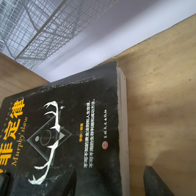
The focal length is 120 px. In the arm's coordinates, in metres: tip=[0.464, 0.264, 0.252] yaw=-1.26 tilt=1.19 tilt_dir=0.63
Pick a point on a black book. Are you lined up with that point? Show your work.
Black book: at (65, 121)
Where the gripper would land if lowered vertically: (108, 173)
Error right in the image ≈ -0.048 m
Error up in the image ≈ 0.051 m
Image right, in the arm's axes = (cos(yaw), sin(yaw)) = (cos(-1.26), sin(-1.26)) = (0.306, -0.952)
Image up, in the arm's axes = (-sin(yaw), cos(yaw)) = (0.952, 0.306)
Move = error right × image right + error up × image up = -0.048 × (0.306, -0.952) + 0.051 × (0.952, 0.306) = (0.034, 0.061) m
New position = tip + move = (0.464, 0.264) + (0.034, 0.061) = (0.498, 0.325) m
Distance to move = √(0.034² + 0.061²) = 0.070 m
Lined up (within 0.02 m)? 0.070 ≥ 0.02, so no
